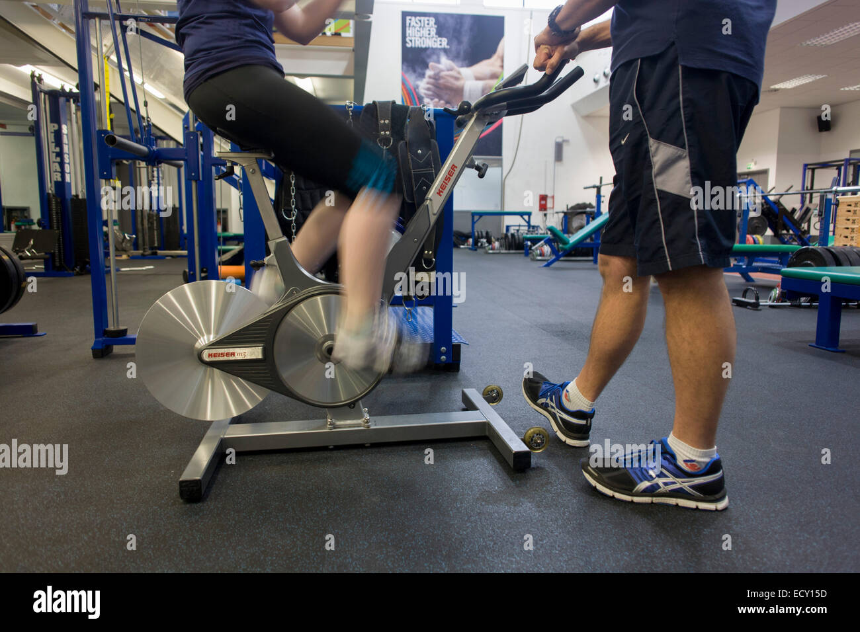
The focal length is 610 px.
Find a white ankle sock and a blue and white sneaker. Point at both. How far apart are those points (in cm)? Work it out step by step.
White ankle sock: at (690, 454), depth ≈ 125.2 cm
Blue and white sneaker: at (659, 480), depth ≈ 126.1 cm
Offset across the image ≈ 8.2 cm
Depth offset = 126.1 - 125.2 = 0.9 cm
Distance = sqrt(offset across the image^2 + depth offset^2) = sqrt(8.2^2 + 0.9^2) = 8.2 cm
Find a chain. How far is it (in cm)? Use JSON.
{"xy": [292, 203], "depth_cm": 179.8}
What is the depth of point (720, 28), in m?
1.14
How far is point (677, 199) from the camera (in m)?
1.16
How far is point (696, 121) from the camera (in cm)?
115.0
